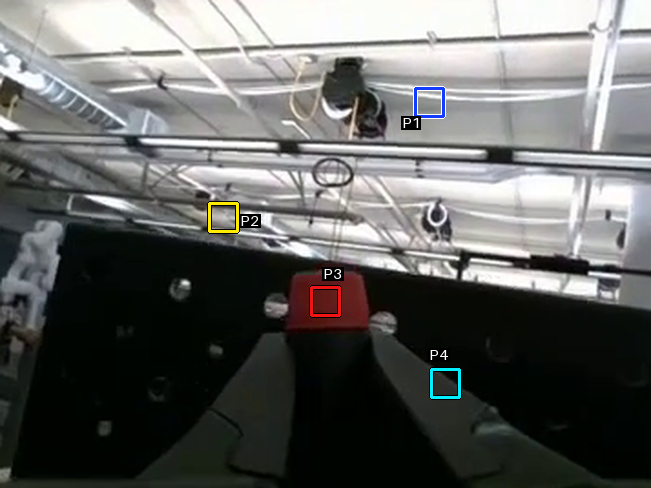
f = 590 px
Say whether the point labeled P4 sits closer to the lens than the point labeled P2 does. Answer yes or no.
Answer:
Yes.
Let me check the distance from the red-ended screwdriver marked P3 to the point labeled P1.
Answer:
12.4 feet.
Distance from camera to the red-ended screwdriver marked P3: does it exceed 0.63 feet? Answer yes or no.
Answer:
No.
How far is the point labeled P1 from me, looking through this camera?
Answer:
12.3 feet.
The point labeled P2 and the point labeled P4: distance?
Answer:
16.4 feet.
